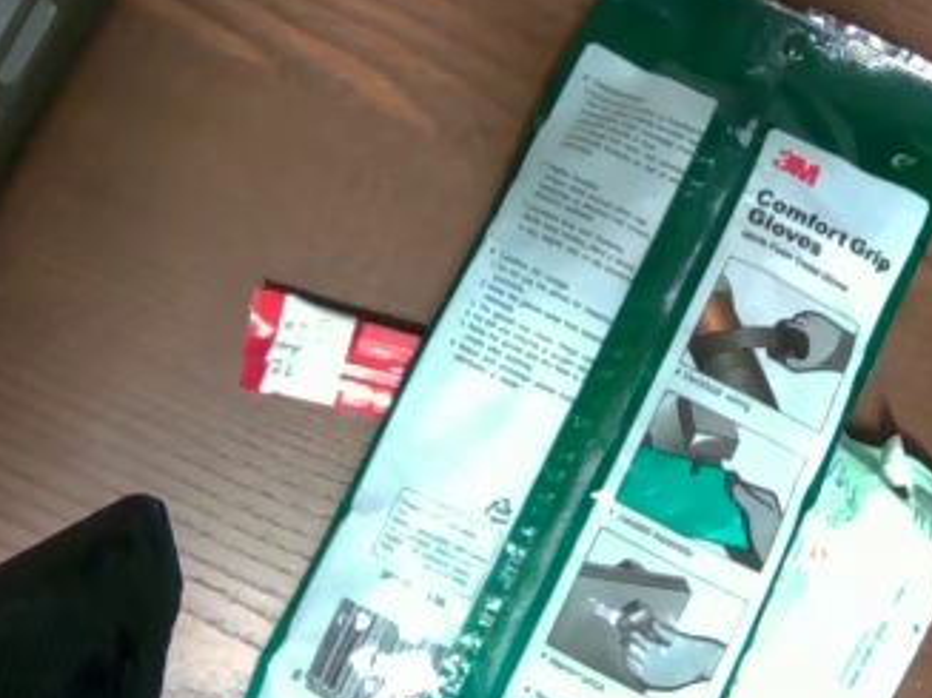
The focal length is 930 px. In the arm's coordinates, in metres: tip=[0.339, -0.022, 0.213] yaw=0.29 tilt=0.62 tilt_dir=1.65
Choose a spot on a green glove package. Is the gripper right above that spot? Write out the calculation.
Green glove package: at (534, 594)
Where the gripper would land: (490, 425)
Offset right in the image ≈ 0.015 m
Offset up in the image ≈ -0.050 m
Image right, in the arm's axes = (cos(yaw), sin(yaw)) = (cos(0.29), sin(0.29)) = (0.958, 0.286)
Image up, in the arm's axes = (-sin(yaw), cos(yaw)) = (-0.286, 0.958)
Move = offset right × image right + offset up × image up = 0.015 × (0.958, 0.286) + (-0.050) × (-0.286, 0.958) = (0.029, -0.044) m
Goal = tip + move = (0.339, -0.022) + (0.029, -0.044) = (0.368, -0.066) m
Distance to move = √(0.029² + (-0.044)²) = 0.053 m
Lined up (within 0.02 m)? 0.053 ≥ 0.02, so no
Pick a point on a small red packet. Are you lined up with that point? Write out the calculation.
Small red packet: at (332, 354)
Where the gripper would land: (490, 425)
Offset right in the image ≈ -0.051 m
Offset up in the image ≈ 0.021 m
Image right, in the arm's axes = (cos(yaw), sin(yaw)) = (cos(0.29), sin(0.29)) = (0.958, 0.286)
Image up, in the arm's axes = (-sin(yaw), cos(yaw)) = (-0.286, 0.958)
Move = offset right × image right + offset up × image up = -0.051 × (0.958, 0.286) + 0.021 × (-0.286, 0.958) = (-0.055, 0.006) m
Goal = tip + move = (0.339, -0.022) + (-0.055, 0.006) = (0.284, -0.016) m
Distance to move = √((-0.055)² + 0.006²) = 0.055 m
Lined up (within 0.02 m)? 0.055 ≥ 0.02, so no
